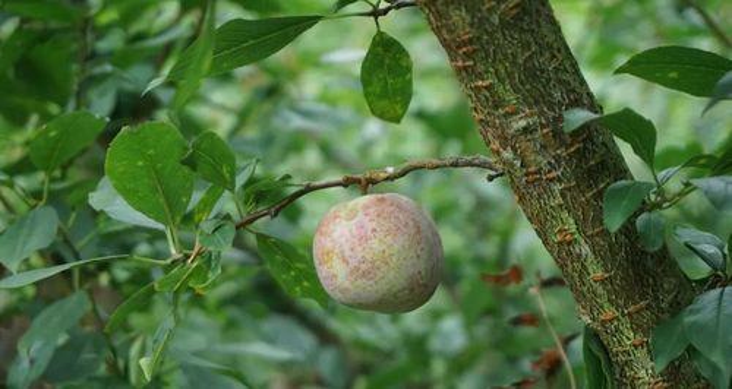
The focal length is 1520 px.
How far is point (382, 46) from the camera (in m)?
0.634
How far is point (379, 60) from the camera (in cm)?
63.8
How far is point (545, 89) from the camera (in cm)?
55.6
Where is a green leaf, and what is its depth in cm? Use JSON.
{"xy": [255, 40], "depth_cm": 60.1}
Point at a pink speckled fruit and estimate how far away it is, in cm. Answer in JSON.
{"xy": [378, 253], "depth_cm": 60.1}
